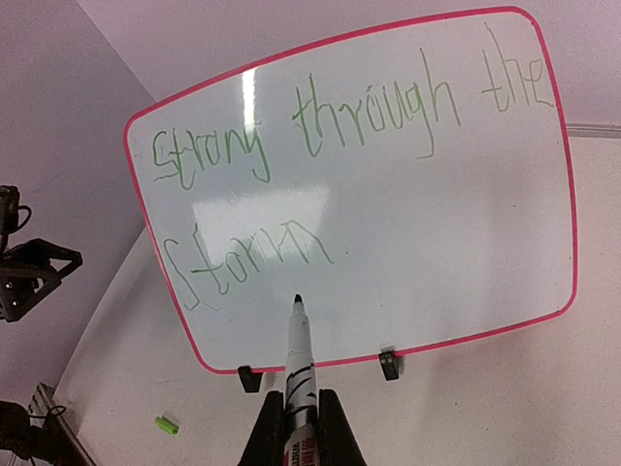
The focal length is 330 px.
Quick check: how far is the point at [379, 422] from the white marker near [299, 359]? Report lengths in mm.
~249 mm

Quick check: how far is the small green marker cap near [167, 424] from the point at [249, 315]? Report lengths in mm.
~240 mm

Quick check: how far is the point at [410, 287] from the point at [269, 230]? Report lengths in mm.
~137 mm

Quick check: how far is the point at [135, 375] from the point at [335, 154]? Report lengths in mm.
~485 mm

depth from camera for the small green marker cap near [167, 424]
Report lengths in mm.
~391 mm

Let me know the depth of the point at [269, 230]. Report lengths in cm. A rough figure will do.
~30 cm

